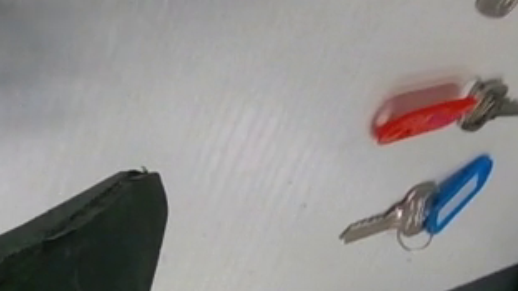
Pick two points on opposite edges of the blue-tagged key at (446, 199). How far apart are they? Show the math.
Physical span ≈ 4.3 cm
Edge pixels: (423, 225), (489, 155)
Apparent span = sqrt((489 - 423)^2 + (225 - 155)^2) = 96 px
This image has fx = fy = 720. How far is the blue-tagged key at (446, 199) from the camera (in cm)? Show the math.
Depth = focal length * physical span / apparent span = 720 * 4.3 / 96 = 32.2 cm
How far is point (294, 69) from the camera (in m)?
0.198
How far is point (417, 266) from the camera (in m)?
0.348
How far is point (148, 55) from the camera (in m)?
0.161
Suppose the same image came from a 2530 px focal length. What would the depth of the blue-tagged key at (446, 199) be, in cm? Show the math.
Depth = focal length * physical span / apparent span = 2530 * 4.3 / 96 = 113.3 cm
